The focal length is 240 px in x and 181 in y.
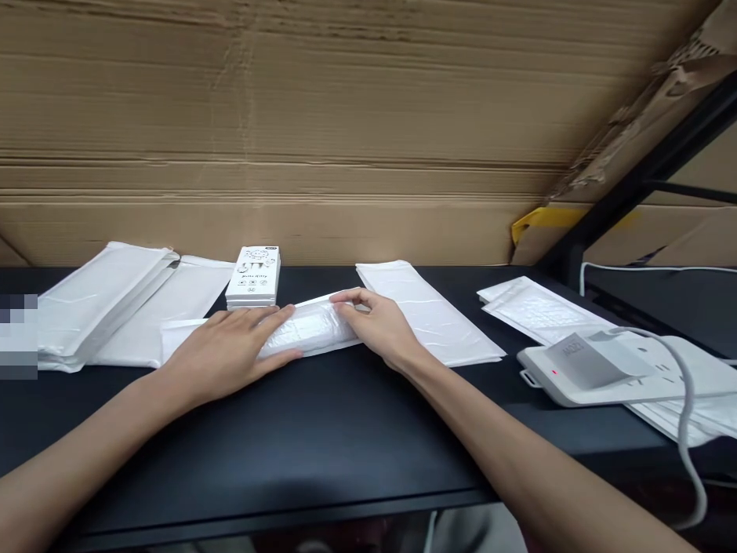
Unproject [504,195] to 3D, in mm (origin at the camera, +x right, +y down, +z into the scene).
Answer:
(232, -189, 485)

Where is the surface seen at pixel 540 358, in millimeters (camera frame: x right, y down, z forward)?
(191, 124, 331)

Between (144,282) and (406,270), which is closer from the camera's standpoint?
(144,282)

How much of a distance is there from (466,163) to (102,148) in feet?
1.676

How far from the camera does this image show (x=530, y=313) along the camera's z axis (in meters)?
0.403

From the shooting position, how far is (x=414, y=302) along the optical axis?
1.284 feet

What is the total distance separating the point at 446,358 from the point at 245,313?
24.4 centimetres

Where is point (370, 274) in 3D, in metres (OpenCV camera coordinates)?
(0.000, -0.004, 0.438)

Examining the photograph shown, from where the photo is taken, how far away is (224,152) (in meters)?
0.294

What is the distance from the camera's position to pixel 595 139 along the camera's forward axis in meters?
0.439

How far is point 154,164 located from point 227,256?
0.202 meters

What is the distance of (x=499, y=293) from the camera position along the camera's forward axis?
0.446 m

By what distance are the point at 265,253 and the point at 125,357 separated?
256 millimetres

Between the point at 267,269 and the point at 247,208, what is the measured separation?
13.8 centimetres

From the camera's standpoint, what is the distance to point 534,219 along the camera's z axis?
20.37 inches

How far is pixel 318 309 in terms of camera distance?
0.972ft

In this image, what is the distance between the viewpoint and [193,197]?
31.9 centimetres

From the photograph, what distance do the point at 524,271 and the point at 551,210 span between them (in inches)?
7.41

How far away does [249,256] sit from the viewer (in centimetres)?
37.0
